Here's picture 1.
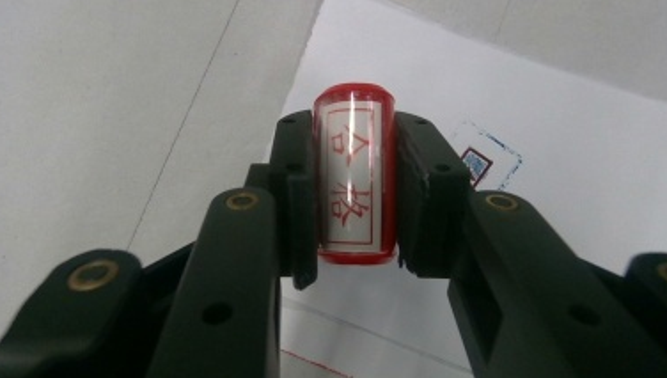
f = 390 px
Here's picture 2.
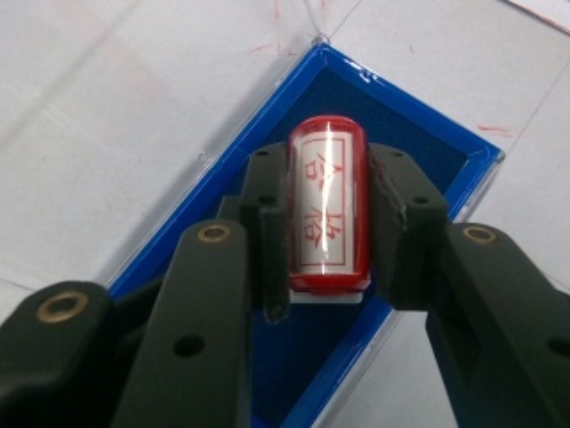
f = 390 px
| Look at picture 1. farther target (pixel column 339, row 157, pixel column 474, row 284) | pixel column 339, row 157 |
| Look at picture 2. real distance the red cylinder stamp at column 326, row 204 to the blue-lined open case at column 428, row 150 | 6 centimeters |
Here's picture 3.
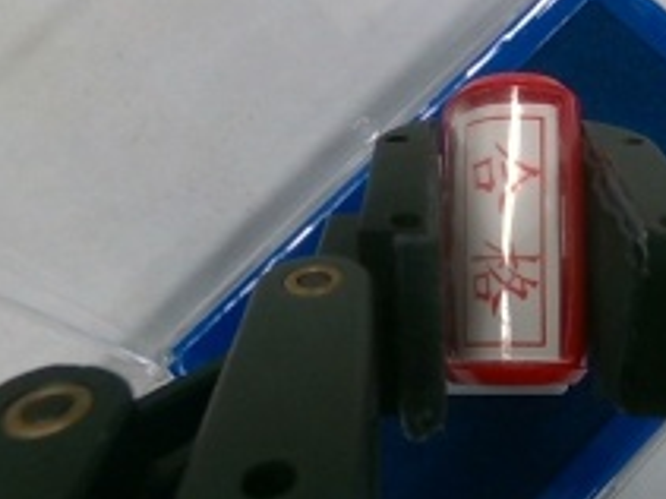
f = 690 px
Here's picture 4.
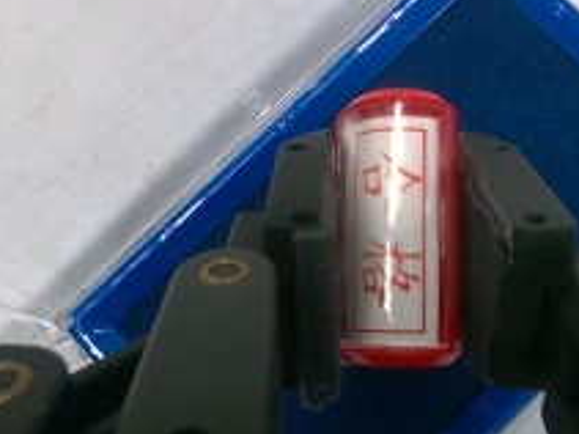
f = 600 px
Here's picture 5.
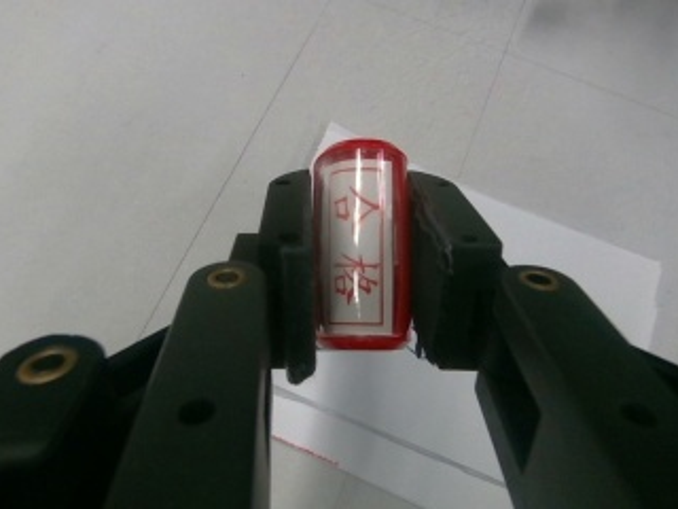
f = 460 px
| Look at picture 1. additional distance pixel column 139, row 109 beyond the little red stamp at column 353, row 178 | 3 centimeters |
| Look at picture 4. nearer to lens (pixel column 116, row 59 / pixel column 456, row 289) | pixel column 456, row 289 |
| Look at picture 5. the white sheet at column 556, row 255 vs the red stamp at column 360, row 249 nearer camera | the red stamp |
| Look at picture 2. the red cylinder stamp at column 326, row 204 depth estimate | 10 centimeters |
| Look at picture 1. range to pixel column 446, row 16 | 14 centimeters |
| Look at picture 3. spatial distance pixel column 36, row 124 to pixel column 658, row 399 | 17 centimeters |
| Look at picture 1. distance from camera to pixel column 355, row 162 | 10 centimeters |
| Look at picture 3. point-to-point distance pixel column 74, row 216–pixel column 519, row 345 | 13 centimeters |
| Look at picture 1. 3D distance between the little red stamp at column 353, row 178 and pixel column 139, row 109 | 9 centimeters |
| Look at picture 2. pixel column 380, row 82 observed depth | 15 centimeters |
